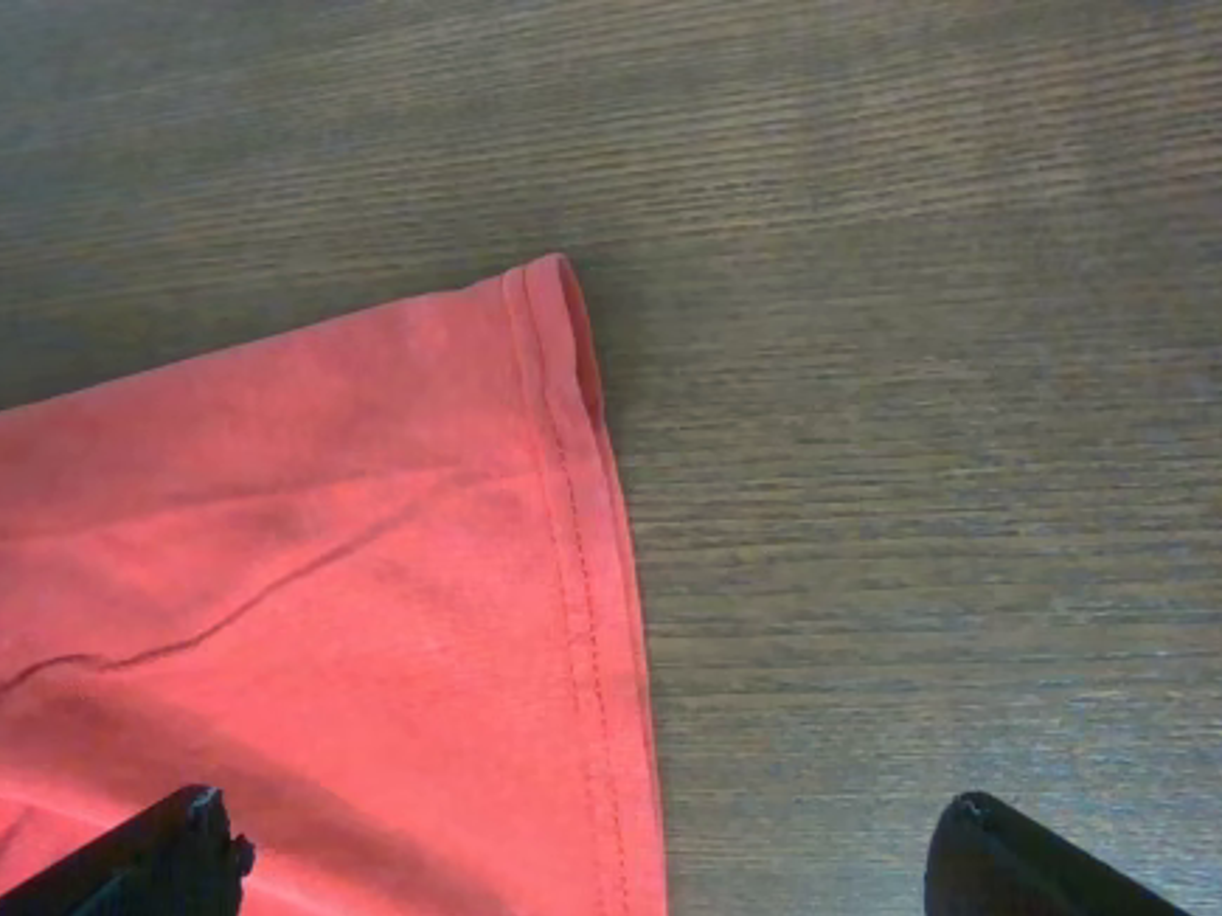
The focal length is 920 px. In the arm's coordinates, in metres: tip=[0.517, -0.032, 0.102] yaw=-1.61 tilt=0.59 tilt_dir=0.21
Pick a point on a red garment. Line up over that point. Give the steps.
Red garment: pixel (248, 574)
Going straight down, the gripper lands at: (663, 730)
Error right in the image ≈ -0.097 m
Error up in the image ≈ 0.034 m
Image right, in the arm's axes = (cos(yaw), sin(yaw)) = (cos(-1.61), sin(-1.61)) = (-0.039, -0.999)
Image up, in the arm's axes = (-sin(yaw), cos(yaw)) = (0.999, -0.039)
Move = error right × image right + error up × image up = -0.097 × (-0.039, -0.999) + 0.034 × (0.999, -0.039) = (0.038, 0.096) m
New position = tip + move = (0.517, -0.032) + (0.038, 0.096) = (0.555, 0.064) m
Length of the move = √(0.038² + 0.096²) = 0.103 m
Lined up to begin with (within 0.02 m)? 0.103 ≥ 0.02, so no
